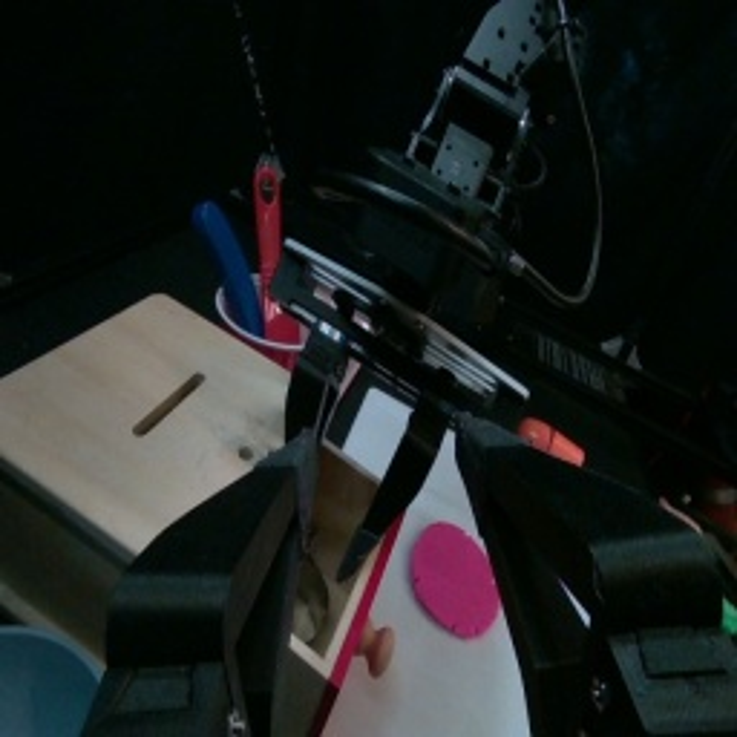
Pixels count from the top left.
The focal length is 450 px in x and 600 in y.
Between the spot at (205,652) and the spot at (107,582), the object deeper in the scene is the spot at (107,582).
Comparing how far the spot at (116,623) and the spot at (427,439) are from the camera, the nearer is the spot at (116,623).
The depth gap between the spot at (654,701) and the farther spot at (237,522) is 25 mm.
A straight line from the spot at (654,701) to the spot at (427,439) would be 175 mm long.
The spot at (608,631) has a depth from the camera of 71 mm.
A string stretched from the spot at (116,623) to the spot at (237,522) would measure 25 mm.
